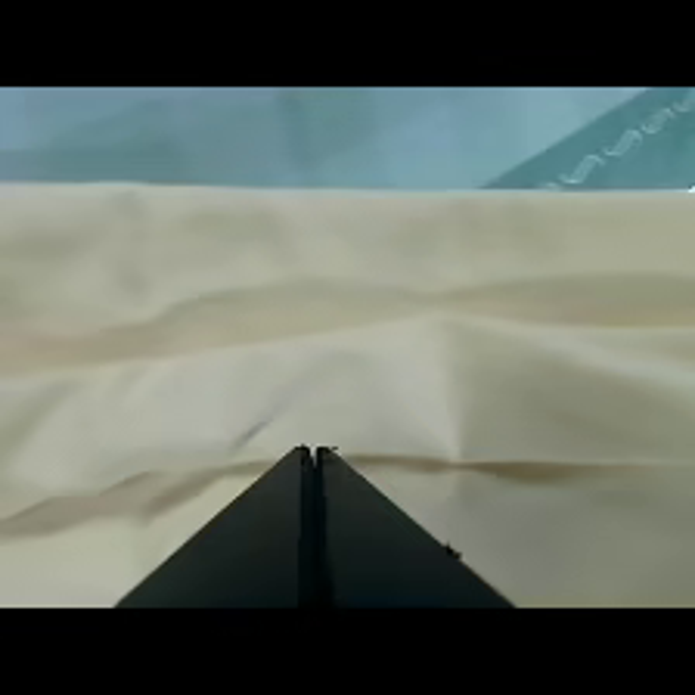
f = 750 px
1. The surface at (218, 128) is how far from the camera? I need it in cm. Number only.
23.8
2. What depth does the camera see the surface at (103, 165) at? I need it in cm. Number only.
21.7
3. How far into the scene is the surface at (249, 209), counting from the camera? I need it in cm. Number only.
24.9
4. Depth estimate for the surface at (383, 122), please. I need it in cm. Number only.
28.0
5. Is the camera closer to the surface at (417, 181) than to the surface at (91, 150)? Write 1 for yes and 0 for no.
0
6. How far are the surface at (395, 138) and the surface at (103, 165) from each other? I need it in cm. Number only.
11.8
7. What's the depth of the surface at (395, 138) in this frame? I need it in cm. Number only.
28.5
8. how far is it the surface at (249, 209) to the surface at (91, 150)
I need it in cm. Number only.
5.5
